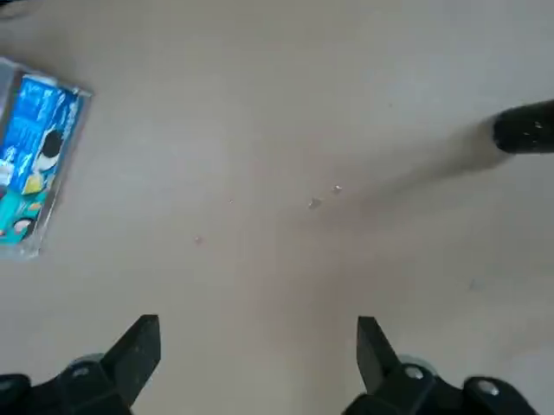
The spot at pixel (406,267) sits 66 centimetres from the camera.
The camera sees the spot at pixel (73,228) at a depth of 61 centimetres.
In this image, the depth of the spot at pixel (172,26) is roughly 57 centimetres.
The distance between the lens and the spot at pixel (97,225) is 61 centimetres.
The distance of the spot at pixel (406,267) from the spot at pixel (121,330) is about 57 centimetres.
